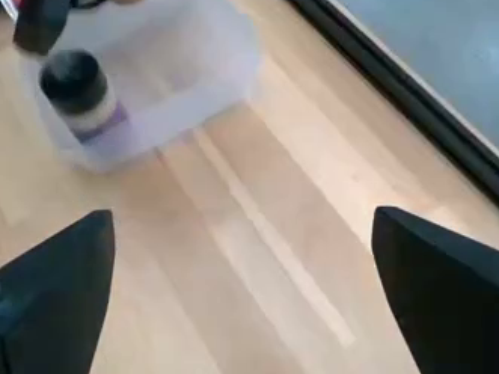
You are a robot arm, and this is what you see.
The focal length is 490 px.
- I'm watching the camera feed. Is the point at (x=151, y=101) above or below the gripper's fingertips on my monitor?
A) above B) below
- A)
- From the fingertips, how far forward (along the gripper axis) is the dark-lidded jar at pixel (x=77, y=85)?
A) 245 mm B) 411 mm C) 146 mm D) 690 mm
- A)
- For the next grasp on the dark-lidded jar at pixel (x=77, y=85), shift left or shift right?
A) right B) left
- B)
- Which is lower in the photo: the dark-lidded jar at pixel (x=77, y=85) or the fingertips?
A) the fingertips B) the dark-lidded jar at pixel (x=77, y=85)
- A)
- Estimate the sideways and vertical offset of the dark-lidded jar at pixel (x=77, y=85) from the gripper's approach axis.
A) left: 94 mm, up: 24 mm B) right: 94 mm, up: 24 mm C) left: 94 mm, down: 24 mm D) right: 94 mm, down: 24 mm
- C)
